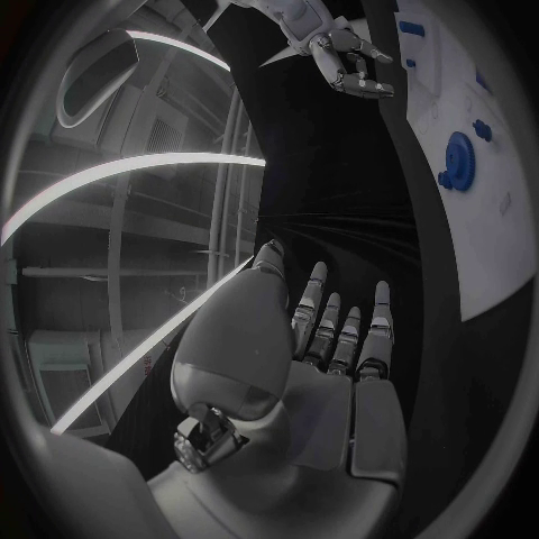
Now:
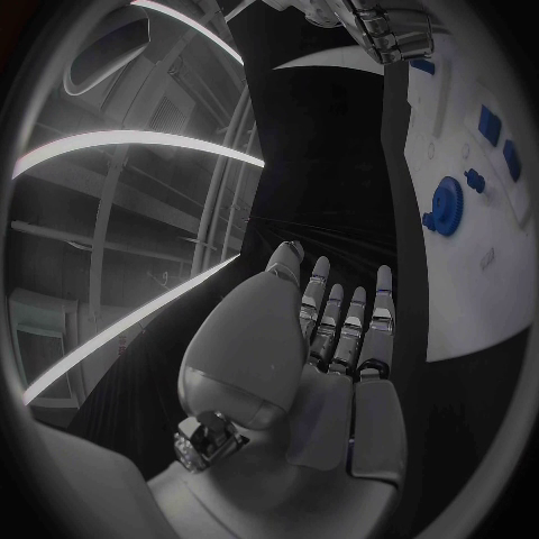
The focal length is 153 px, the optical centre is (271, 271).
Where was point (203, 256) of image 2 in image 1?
[217, 265]
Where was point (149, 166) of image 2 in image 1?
[153, 189]
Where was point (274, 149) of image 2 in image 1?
[273, 145]
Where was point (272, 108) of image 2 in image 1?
[265, 105]
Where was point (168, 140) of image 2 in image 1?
[168, 159]
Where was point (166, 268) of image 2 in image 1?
[183, 284]
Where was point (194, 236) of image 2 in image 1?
[206, 247]
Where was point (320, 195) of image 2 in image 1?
[326, 181]
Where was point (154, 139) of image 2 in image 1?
[154, 161]
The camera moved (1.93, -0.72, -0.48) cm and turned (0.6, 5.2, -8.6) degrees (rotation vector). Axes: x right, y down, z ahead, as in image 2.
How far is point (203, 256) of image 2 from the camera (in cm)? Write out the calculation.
Match in image 1: (217, 265)
Lens distortion: small
Without the rotation = (217, 265) rotated by (-0.6, -5.2, 8.6) degrees = (202, 257)
Parallax in x = 202 − 203 = -1 px, too small to triangulate
Estimated depth ≈ 210.8 cm
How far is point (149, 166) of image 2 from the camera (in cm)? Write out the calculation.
Match in image 1: (153, 189)
Lens distortion: too large to triangulate
Estimated depth ≈ 147.0 cm
